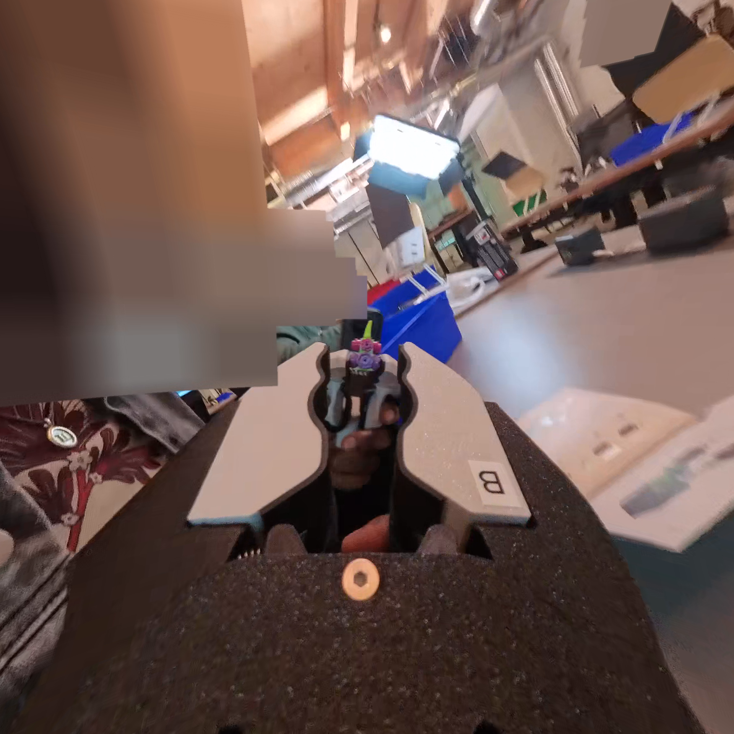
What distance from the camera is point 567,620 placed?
0.047m

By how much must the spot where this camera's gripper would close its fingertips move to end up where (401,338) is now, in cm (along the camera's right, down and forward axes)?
(5.3, -3.3, 30.3)

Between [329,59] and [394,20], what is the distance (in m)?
1.004

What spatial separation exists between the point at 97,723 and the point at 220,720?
1.5 cm

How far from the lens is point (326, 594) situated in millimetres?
48

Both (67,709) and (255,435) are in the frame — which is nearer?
(67,709)

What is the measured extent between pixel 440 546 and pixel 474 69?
6205 mm

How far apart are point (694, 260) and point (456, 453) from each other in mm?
501

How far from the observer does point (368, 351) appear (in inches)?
7.25

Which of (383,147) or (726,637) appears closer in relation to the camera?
(726,637)

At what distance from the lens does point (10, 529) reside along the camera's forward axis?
0.417 ft

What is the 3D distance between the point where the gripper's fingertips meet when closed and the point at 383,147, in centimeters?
112.9

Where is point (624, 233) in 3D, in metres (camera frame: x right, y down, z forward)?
(0.511, -0.266, 0.612)

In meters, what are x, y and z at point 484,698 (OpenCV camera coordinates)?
(0.015, 0.042, 0.039)

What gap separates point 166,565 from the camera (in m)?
0.055

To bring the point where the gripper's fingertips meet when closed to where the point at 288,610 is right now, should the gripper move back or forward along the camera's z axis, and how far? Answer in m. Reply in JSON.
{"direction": "back", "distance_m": 0.098}

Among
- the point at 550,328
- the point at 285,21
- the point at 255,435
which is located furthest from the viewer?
the point at 285,21

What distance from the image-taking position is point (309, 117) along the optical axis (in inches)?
169.31

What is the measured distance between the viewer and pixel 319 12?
120.16 inches

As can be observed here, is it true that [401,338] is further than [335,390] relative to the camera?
Yes

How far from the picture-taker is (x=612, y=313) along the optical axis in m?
0.370

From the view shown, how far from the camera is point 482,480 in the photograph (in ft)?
0.232

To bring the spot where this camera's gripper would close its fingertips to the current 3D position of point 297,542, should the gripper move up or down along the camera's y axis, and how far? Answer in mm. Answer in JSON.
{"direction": "down", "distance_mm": 42}

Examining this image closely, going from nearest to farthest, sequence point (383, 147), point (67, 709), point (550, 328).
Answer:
point (67, 709)
point (550, 328)
point (383, 147)

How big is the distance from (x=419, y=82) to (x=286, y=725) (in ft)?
20.413

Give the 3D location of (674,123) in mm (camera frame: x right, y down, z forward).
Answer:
(1437, -1135, 1437)

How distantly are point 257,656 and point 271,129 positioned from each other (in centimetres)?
537.5
